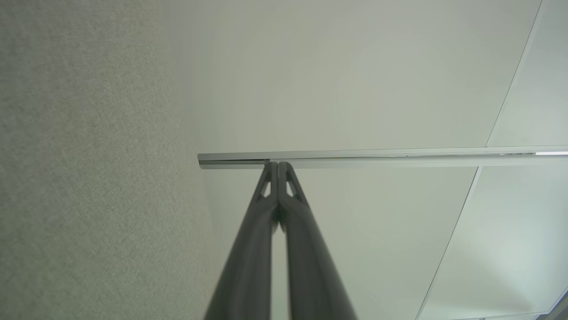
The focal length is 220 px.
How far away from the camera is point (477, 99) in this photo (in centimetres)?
66.6

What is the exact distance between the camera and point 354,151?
2.452ft

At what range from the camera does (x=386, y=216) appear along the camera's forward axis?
87.1 cm

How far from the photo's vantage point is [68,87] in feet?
0.516

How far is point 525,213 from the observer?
0.810 metres

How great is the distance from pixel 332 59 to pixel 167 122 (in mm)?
496

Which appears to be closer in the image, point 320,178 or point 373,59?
point 373,59

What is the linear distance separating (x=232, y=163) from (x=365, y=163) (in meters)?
0.472

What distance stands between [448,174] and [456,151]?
95 millimetres

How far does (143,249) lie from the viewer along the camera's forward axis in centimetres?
23.8

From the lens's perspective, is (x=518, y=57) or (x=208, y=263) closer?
(x=208, y=263)

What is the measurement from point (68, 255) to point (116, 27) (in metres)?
0.209

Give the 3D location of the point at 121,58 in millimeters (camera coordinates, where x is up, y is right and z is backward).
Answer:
(98, -165, -216)

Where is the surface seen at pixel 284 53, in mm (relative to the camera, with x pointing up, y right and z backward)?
(286, 4, -616)

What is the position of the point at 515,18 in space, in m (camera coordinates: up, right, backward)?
(0.384, 0.661, -0.569)

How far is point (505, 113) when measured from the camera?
68.2 cm

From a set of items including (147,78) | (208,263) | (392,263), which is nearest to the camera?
(147,78)

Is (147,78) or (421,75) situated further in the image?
(421,75)

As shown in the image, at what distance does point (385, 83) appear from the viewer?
650 millimetres

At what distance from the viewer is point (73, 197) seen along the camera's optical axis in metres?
0.160

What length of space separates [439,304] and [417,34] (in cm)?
120.7

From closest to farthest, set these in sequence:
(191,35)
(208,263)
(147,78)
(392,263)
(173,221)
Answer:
(147,78) → (173,221) → (208,263) → (191,35) → (392,263)

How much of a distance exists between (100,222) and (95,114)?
94 millimetres
